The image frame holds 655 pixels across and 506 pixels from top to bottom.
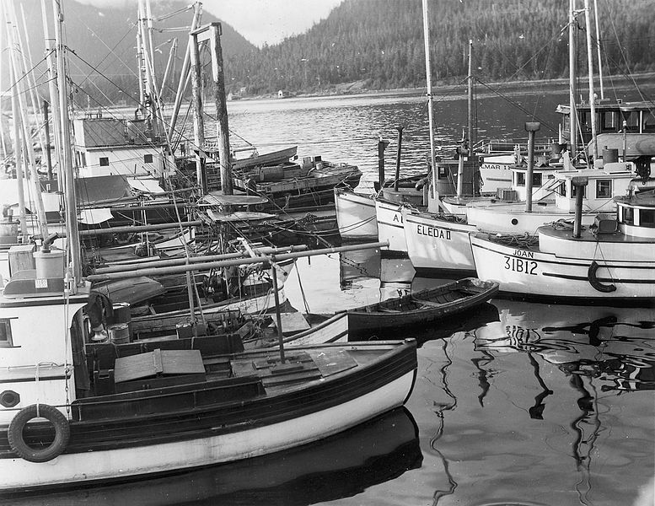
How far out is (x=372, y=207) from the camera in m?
43.5

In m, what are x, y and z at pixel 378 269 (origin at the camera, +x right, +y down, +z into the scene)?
(2.32, 0.74, 36.69)

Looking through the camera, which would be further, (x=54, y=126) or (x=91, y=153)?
(x=91, y=153)

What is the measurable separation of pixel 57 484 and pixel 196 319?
21.4 feet

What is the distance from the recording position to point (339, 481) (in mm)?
16547

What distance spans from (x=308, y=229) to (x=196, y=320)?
79.4 feet

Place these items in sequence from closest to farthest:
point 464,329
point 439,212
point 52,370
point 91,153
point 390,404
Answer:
point 52,370 → point 390,404 → point 464,329 → point 439,212 → point 91,153

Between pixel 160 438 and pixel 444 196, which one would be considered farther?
pixel 444 196

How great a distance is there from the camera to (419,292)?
28.2 meters

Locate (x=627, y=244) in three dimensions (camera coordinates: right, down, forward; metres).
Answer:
(9.85, -0.29, 26.64)

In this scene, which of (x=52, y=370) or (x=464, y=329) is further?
(x=464, y=329)

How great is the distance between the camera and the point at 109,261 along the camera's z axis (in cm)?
2773

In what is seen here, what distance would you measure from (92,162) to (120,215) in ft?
32.4

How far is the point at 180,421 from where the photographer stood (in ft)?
53.4

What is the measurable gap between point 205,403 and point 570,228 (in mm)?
16862

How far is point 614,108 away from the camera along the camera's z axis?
4144 cm

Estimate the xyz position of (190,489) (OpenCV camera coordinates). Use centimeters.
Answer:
(-274, 475, 1631)

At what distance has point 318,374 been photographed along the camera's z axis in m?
17.9

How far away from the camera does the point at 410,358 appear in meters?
19.0

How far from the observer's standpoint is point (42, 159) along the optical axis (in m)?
63.1

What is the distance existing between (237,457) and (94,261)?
33.3 feet

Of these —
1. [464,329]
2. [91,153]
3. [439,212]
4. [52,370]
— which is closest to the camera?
[52,370]

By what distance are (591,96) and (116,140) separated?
2525 cm
